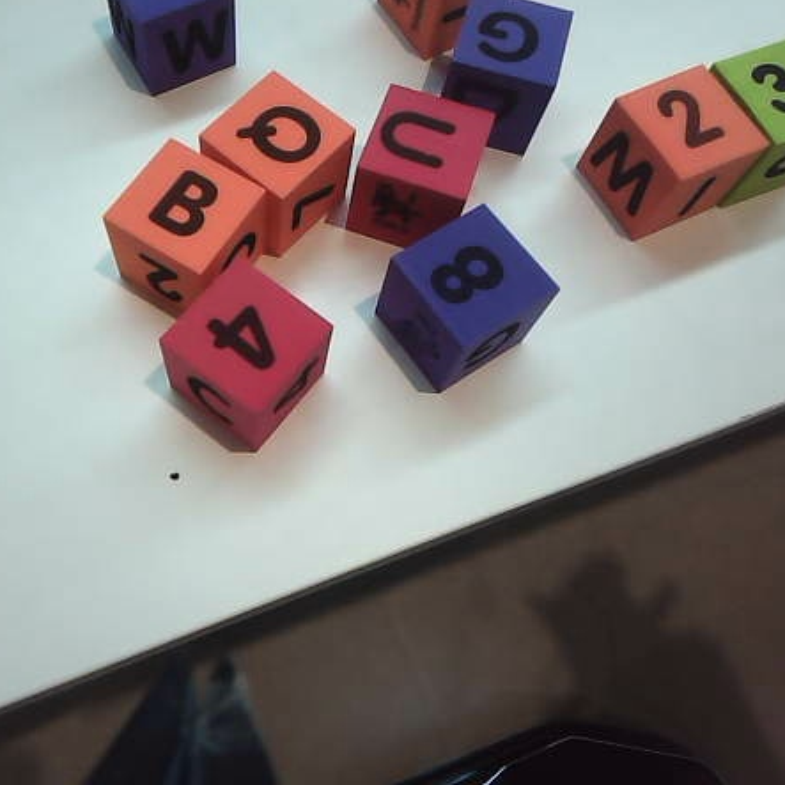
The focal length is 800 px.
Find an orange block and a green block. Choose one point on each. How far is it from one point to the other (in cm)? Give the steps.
Orange block: pixel (275, 137), depth ≈ 35.8 cm
Green block: pixel (780, 84), depth ≈ 37.5 cm
Offset in the image plane ≈ 23.6 cm
Depth offset = 37.5 - 35.8 = 1.7 cm
Straight-line distance = √(offset in the image plane² + depth offset²) = √(23.6² + 1.7²) = 23.7 cm
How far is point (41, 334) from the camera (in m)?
0.373
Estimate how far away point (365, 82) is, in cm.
43.5
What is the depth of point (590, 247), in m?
0.396
